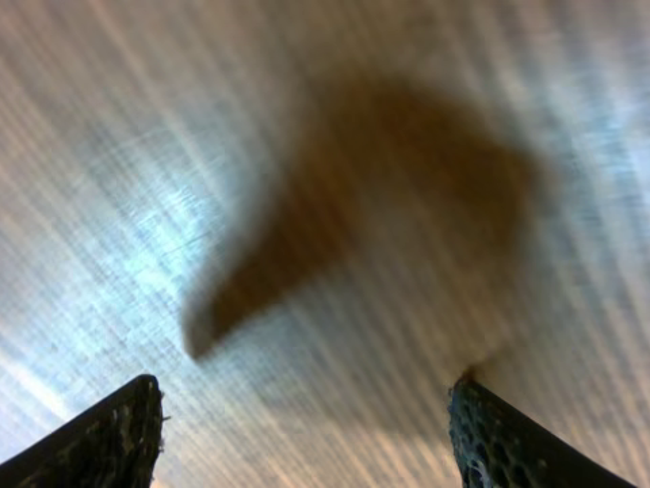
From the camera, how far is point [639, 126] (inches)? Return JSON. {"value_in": 2.8}
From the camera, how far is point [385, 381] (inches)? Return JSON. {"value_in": 4.0}
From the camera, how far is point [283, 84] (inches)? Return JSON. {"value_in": 3.0}
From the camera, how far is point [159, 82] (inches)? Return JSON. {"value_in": 3.1}
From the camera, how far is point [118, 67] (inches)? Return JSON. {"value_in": 3.1}
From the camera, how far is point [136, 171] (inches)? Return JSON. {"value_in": 3.4}
